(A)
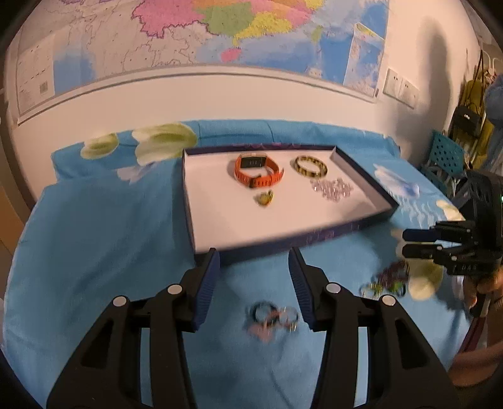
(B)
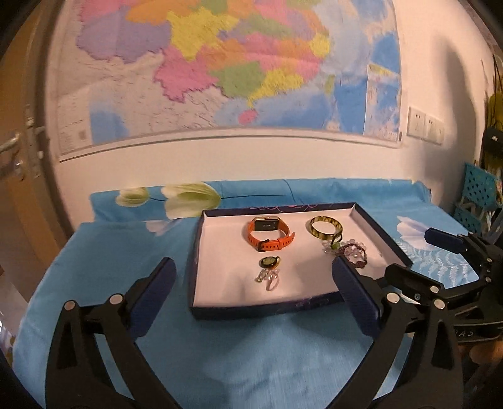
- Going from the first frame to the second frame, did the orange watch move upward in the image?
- no
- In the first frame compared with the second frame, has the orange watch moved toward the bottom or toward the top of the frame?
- toward the top
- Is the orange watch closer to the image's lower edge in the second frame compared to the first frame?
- yes
